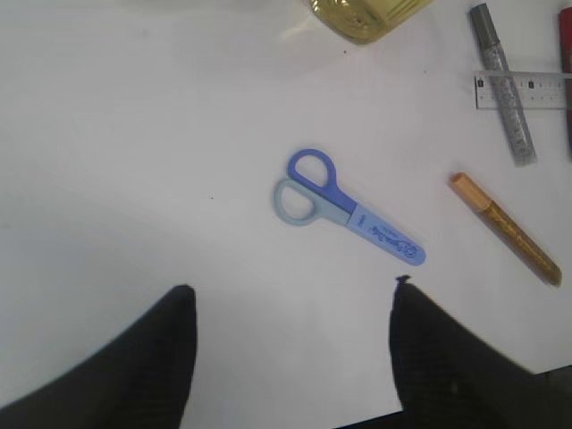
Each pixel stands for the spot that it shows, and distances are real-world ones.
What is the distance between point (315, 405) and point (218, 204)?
0.148 m

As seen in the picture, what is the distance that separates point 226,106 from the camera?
27.8 centimetres

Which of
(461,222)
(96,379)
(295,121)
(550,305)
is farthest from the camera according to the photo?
(550,305)

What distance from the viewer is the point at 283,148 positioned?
29.0 cm

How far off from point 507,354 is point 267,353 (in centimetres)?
19.8

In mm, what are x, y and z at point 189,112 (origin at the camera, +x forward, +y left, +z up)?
(270, 59, 54)

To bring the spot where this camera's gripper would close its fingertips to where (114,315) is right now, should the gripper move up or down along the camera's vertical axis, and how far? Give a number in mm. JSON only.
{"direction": "down", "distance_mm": 35}

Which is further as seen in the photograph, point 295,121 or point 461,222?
point 461,222

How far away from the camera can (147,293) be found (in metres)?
0.260

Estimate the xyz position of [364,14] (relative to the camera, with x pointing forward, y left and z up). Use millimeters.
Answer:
(287, -50, 120)

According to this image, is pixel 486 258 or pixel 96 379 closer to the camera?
pixel 96 379

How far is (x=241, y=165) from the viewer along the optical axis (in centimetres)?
28.0

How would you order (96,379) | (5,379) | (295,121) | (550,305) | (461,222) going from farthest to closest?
(550,305), (461,222), (295,121), (5,379), (96,379)

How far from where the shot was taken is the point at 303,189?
0.949 ft

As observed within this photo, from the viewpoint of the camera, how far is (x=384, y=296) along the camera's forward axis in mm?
312

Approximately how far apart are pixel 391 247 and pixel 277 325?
0.095m

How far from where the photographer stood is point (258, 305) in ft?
0.924

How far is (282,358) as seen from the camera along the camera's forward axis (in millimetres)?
286

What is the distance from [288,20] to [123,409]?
27.1 centimetres

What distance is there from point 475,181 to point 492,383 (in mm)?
293

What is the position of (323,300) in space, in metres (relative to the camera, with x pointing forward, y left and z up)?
(0.297, -0.025, -0.068)

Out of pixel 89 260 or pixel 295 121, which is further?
pixel 295 121

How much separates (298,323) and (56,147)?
0.594ft

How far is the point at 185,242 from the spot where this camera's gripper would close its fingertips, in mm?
160

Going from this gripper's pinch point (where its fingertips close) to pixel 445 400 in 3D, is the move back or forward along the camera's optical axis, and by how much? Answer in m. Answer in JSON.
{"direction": "back", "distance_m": 0.036}

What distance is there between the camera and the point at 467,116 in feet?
1.115

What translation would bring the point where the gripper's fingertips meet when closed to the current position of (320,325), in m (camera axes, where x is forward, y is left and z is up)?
(0.175, -0.020, -0.053)
